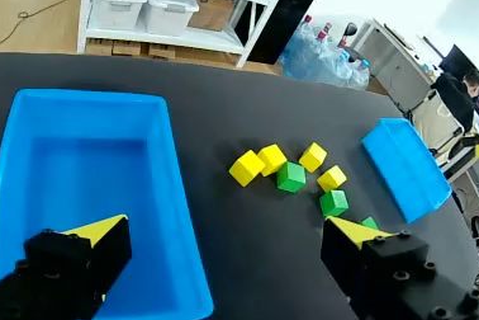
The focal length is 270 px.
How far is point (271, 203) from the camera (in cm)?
34.3
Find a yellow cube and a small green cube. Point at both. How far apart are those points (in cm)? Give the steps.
Yellow cube: pixel (247, 166), depth ≈ 33.1 cm
Small green cube: pixel (290, 174), depth ≈ 35.5 cm
Difference in the image plane ≈ 6.4 cm
Depth difference = 35.5 − 33.1 = 2.4 cm
Straight-line distance = √(difference in the image plane² + depth difference²) = √(6.4² + 2.4²) = 6.8 cm
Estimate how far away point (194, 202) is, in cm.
30.1
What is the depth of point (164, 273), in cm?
22.9
